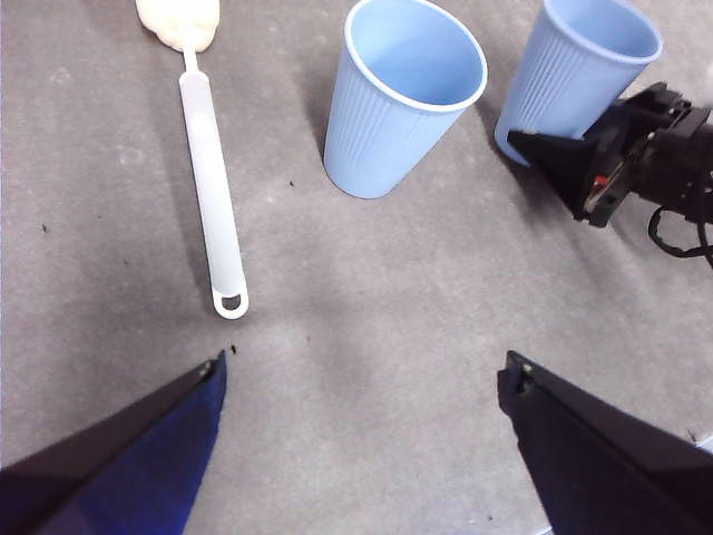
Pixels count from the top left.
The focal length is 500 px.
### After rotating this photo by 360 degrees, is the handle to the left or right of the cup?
left

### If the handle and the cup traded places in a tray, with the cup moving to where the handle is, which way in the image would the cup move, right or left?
left

